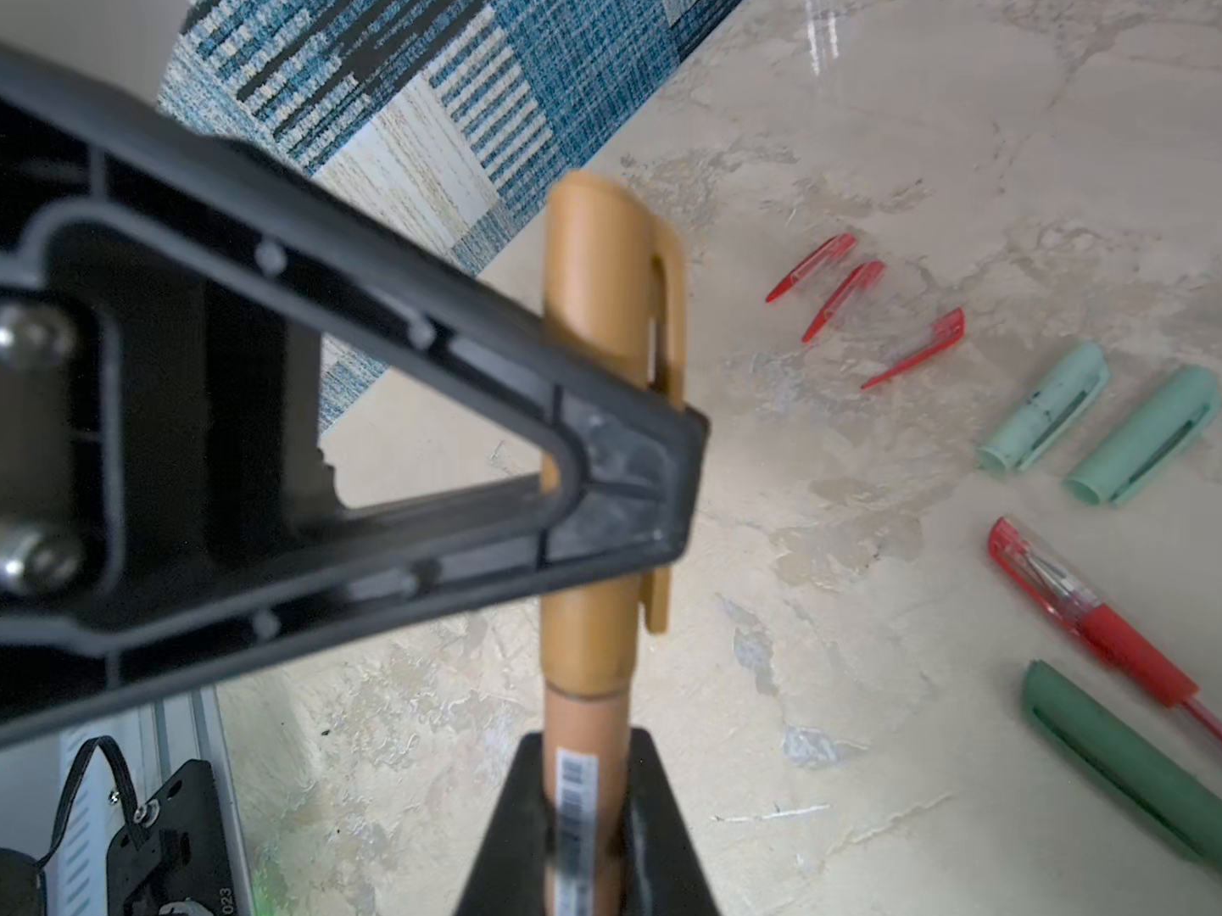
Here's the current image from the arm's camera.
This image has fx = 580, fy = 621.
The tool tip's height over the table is 15.0 cm.
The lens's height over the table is 24.6 cm.
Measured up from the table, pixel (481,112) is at 4.9 cm.
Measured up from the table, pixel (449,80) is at 8.0 cm.
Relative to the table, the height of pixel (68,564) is 21.8 cm.
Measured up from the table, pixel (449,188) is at 2.5 cm.
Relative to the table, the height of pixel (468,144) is 3.9 cm.
